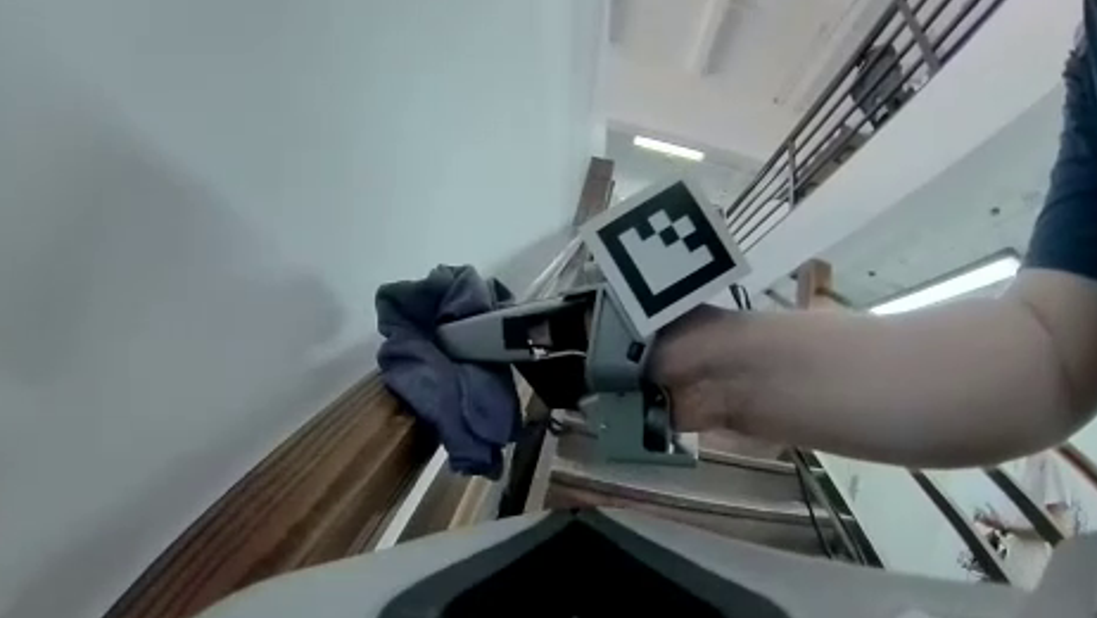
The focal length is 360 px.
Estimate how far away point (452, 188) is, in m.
0.37
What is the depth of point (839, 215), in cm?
162.7
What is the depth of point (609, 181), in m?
1.85
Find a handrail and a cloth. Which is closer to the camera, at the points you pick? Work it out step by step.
Handrail: pixel (276, 502), depth ≈ 11.4 cm
Cloth: pixel (438, 355), depth ≈ 21.5 cm
Depths: 11.4 < 21.5
Closer to the camera: handrail
